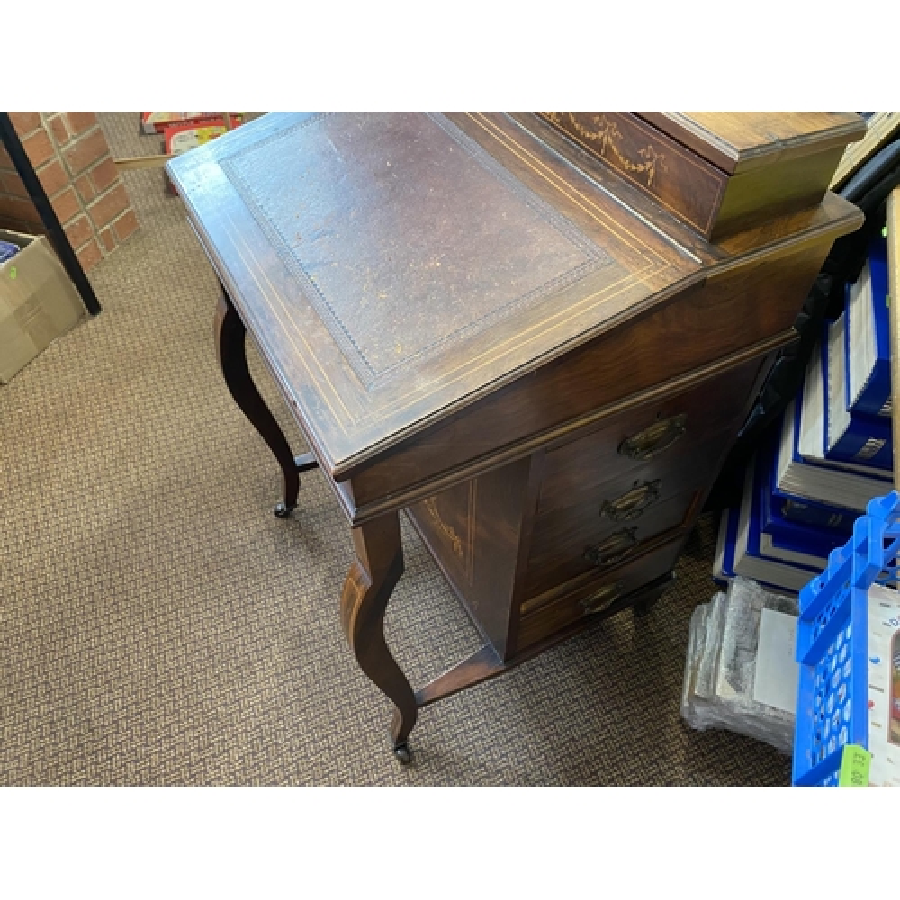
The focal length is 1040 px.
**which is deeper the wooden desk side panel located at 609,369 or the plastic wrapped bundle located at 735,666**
I'd go with the plastic wrapped bundle.

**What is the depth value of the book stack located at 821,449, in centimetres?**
Close to 141.7 cm.

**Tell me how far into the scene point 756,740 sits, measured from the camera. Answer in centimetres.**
It's 158.0 cm away.

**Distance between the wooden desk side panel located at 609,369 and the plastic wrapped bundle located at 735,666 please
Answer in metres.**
Somewhere around 0.682 m.

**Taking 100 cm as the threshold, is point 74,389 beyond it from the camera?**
yes

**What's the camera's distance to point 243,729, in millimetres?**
Roughly 1601 mm from the viewpoint.

